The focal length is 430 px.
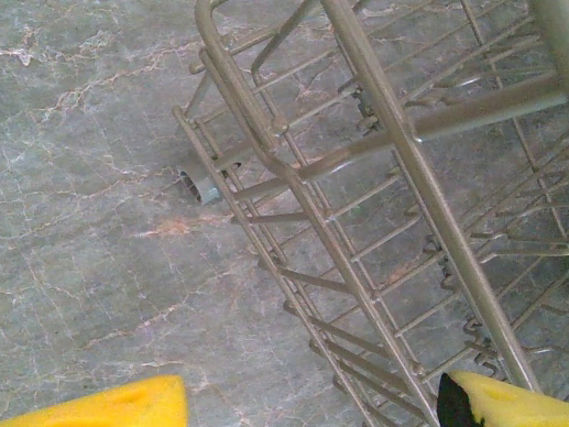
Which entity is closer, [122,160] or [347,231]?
[122,160]

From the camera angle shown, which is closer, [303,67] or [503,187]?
[303,67]

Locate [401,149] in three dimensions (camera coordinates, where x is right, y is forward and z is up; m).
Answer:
(0.023, 0.084, 0.013)

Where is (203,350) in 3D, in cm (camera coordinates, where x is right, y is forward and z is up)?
(-5.1, 27.3, -8.7)

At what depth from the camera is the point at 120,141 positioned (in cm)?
26.4

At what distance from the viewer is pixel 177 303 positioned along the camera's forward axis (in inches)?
10.61

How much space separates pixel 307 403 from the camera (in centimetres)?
29.4

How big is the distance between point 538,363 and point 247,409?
0.870 feet

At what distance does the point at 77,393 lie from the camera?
24.9 centimetres

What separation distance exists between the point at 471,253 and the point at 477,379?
2.5cm

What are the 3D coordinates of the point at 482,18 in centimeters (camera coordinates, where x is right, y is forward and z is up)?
(16.6, 36.0, 16.4)

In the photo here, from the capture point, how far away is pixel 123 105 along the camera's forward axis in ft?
0.870

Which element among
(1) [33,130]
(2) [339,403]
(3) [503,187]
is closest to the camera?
(1) [33,130]

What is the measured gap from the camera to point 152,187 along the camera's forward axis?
26.8 cm

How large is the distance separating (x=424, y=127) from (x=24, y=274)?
0.790 ft

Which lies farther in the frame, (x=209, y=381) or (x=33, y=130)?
(x=209, y=381)

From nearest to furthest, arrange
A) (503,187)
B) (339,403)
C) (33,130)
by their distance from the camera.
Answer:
(33,130) → (339,403) → (503,187)

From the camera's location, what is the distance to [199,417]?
0.886ft

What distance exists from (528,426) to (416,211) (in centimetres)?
27.4

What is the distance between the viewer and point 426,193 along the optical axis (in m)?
0.086

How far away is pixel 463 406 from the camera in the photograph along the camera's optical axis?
75 mm

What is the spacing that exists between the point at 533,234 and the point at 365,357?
192mm

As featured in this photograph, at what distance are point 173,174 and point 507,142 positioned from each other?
278 mm
